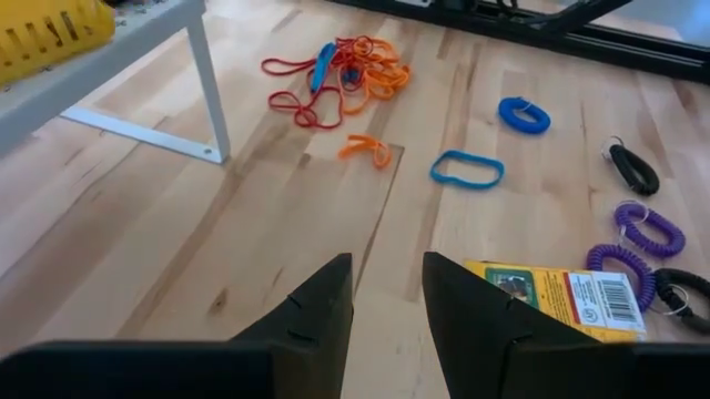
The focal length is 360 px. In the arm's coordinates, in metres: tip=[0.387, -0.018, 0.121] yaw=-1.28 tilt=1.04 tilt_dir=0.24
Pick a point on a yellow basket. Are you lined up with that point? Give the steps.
Yellow basket: at (52, 29)
Going straight down, the gripper lands at: (354, 379)
Gap right in the picture ~ -0.141 m
Gap up in the picture ~ 0.097 m
Picture right, in the arm's axes = (cos(yaw), sin(yaw)) = (cos(-1.28), sin(-1.28)) = (0.287, -0.958)
Picture up, in the arm's axes = (-sin(yaw), cos(yaw)) = (0.958, 0.287)
Move = gap right * picture right + gap up * picture up = -0.141 * (0.287, -0.958) + 0.097 * (0.958, 0.287) = (0.052, 0.163) m
Goal = tip + move = (0.387, -0.018) + (0.052, 0.163) = (0.439, 0.145) m
Distance to move = sqrt(0.052**2 + 0.163**2) = 0.171 m
Lined up (within 0.02 m)? 0.171 >= 0.02, so no
